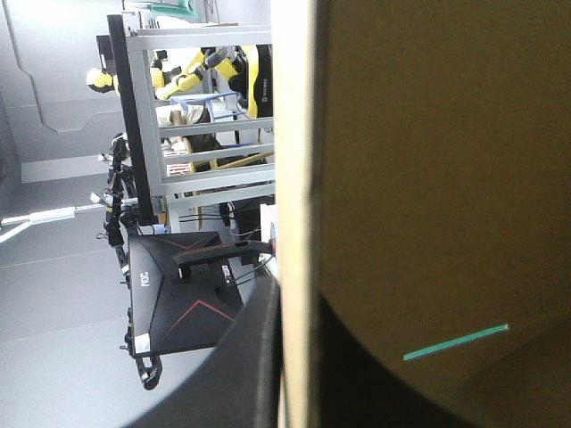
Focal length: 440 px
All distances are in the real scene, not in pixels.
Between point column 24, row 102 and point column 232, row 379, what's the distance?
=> 15.0 ft
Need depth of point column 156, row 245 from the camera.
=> 5.7 ft
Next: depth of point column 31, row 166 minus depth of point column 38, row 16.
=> 2.0 ft
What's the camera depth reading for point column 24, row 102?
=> 12.9 ft
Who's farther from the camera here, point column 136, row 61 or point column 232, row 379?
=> point column 136, row 61
